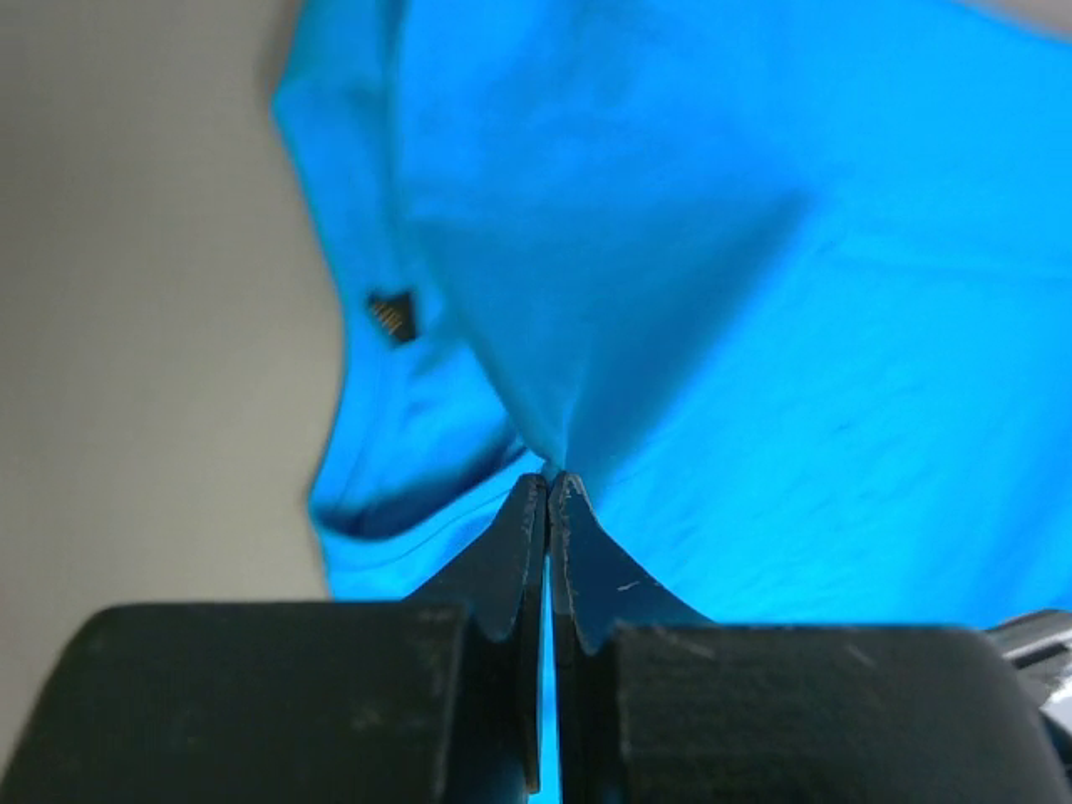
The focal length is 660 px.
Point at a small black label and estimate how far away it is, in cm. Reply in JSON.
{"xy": [392, 310], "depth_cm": 21.8}
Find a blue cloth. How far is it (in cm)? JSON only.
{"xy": [731, 255], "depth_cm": 25.8}
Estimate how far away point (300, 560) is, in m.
0.252
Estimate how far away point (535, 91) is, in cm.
20.6
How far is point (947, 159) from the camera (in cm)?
28.1
